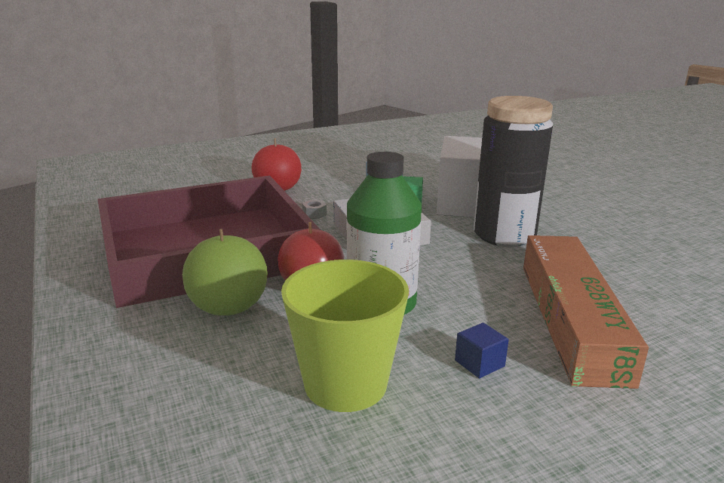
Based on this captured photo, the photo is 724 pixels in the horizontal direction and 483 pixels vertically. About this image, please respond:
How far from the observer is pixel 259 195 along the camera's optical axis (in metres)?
0.724

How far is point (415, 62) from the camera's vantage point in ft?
15.101

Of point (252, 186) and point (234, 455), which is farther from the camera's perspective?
point (252, 186)

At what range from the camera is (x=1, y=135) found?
3.073 m

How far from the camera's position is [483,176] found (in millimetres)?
634

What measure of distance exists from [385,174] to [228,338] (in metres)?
0.183

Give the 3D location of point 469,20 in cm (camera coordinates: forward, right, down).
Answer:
(415.3, 73.7, -151.3)

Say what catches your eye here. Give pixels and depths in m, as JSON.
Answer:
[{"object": "cup", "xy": [345, 349], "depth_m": 0.381}, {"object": "box", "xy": [584, 315], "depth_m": 0.459}]

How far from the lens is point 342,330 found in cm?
37.2

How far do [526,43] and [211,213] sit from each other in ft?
11.936

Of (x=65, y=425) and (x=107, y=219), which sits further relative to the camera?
(x=107, y=219)

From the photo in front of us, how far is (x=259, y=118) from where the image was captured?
13.608 ft

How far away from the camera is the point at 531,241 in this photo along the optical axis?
57.6 centimetres

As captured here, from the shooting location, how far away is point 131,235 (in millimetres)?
661

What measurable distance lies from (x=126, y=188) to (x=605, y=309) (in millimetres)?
614

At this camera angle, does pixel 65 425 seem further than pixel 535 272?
No

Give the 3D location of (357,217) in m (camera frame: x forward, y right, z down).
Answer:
(0.491, -0.003, -0.019)

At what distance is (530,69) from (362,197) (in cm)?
376.8
